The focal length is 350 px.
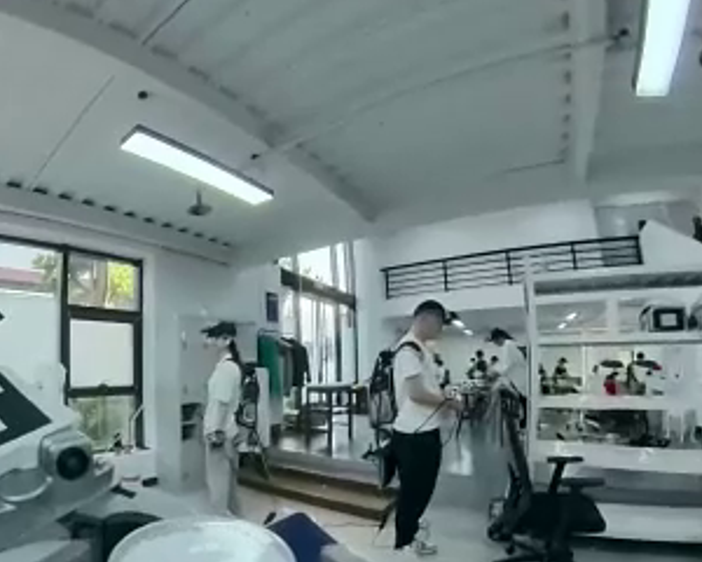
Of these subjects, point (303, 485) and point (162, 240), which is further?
point (162, 240)

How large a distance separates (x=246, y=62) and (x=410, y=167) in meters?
1.706

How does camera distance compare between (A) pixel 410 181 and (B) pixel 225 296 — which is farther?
(B) pixel 225 296

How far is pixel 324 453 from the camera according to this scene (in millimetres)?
3658

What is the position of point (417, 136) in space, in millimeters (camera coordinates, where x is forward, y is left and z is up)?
(2821, -527, 1062)

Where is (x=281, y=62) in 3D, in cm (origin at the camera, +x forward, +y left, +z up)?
(191.9, 29.0, 122.3)

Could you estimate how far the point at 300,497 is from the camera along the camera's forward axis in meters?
2.951

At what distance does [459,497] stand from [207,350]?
113.35 inches

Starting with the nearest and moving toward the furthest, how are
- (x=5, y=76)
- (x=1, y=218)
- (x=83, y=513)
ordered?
(x=83, y=513) → (x=5, y=76) → (x=1, y=218)

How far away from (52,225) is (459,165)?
11.933 ft

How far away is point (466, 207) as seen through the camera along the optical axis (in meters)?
3.488

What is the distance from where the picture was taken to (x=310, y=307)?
549.1 cm

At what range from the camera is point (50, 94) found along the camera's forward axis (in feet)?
5.128

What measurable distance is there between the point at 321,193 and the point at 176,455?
9.414 ft

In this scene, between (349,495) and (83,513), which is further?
(349,495)

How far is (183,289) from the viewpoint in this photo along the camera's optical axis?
12.441 feet

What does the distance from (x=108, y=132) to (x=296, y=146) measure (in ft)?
4.346

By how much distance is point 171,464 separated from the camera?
9.642 ft

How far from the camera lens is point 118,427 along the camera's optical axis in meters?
2.977

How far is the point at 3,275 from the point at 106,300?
111.8cm

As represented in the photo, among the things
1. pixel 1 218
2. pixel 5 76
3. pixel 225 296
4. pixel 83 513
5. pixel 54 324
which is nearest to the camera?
pixel 83 513

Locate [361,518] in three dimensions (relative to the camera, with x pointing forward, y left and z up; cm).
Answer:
(262.5, -22.3, -191.6)

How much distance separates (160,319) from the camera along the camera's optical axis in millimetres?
3405
